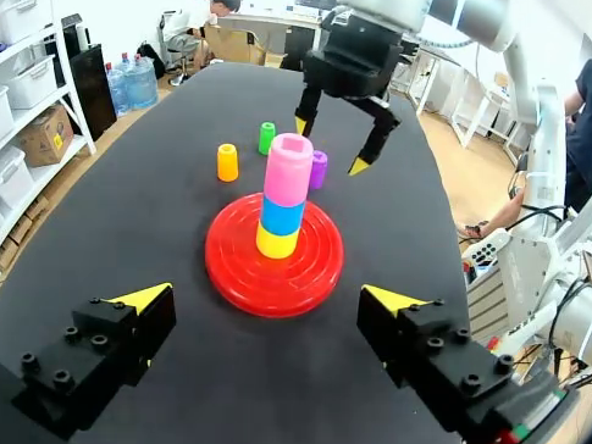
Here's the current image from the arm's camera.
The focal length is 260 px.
(1) Please estimate how far the purple cylinder seen at column 320, row 159 lies from the pink cylinder seen at column 291, row 159.
A. 0.09 m B. 0.19 m
Solution: B. 0.19 m
(2) Measure the width of the pink cylinder seen at column 291, row 159 from the image. (Unit: m) No need to be exact.
Solution: 0.04 m
(3) How far does the camera sit from the purple cylinder seen at column 320, row 159?
A. 0.38 m B. 0.12 m C. 0.21 m
Solution: A. 0.38 m
(4) how long the pink cylinder seen at column 291, row 159 in real life
A. 0.06 m B. 0.12 m
Solution: A. 0.06 m
